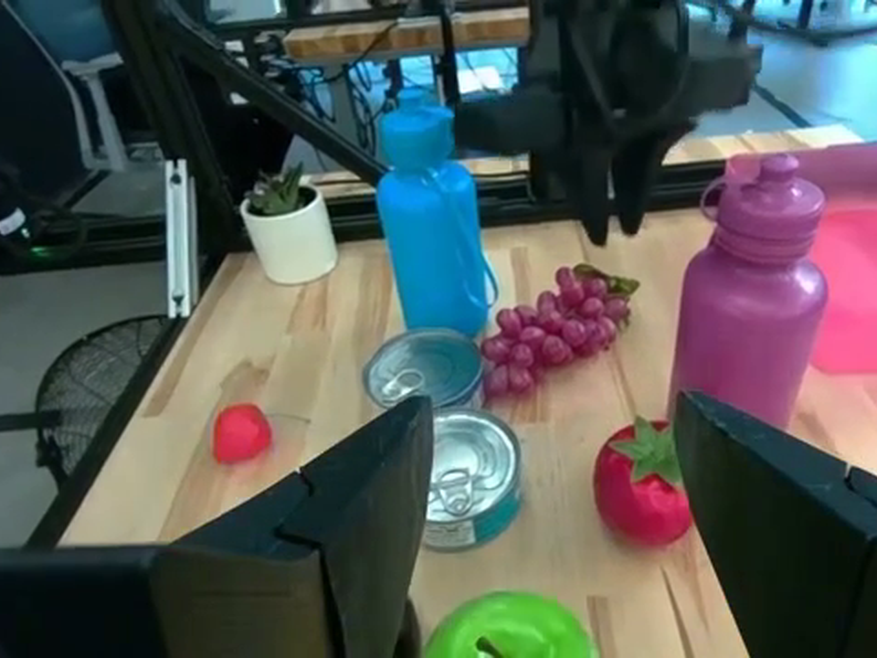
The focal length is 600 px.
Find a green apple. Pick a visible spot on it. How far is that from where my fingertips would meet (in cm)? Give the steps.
Where the fingertips would meet: at (568, 426), depth ≈ 10.9 cm
Green apple: at (510, 624), depth ≈ 24.1 cm
Forward = object depth - fingertip depth = 24.1 - 10.9 = 13.2 cm
Right of the fingertips ≈ -1.0 cm
Down from the fingertips ≈ 10.3 cm
Distance = √(forward² + right² + down²) = √(13.2² + (-1.0)² + 10.3²) = 16.8 cm
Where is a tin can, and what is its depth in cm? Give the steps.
Location: (474, 490)
Edge pixels: (472, 410), (472, 545)
Apparent size = 545 - 410 = 135 px
Actual size ≈ 8.4 cm
Depth = focal length · actual size / apparent size = 600 · 8.4 / 135 = 37.3 cm
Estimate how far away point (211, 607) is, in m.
0.040
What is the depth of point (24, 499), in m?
1.440
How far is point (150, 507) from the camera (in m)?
0.382
